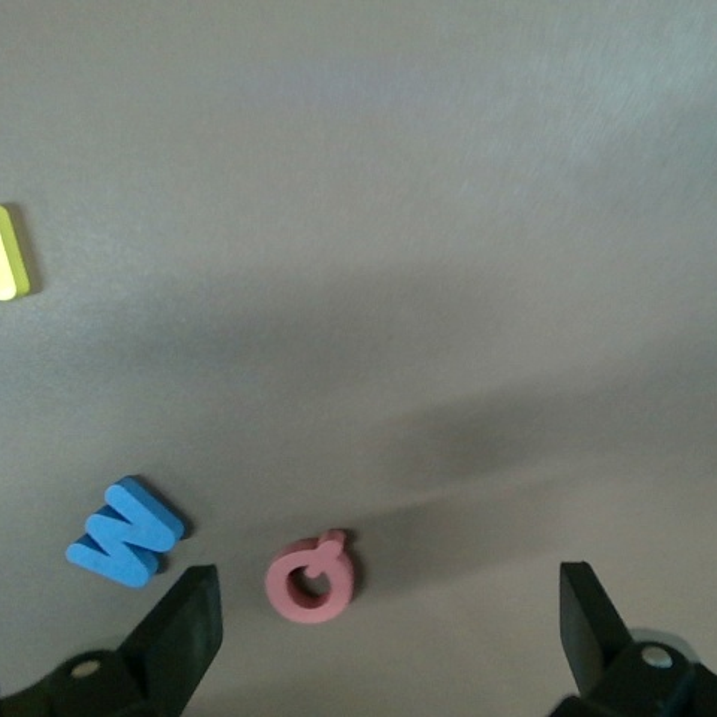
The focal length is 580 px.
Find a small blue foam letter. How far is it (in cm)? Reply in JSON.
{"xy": [135, 529], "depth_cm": 21.5}
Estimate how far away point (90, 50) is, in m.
0.184
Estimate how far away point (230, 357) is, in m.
0.207
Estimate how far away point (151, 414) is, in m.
0.212
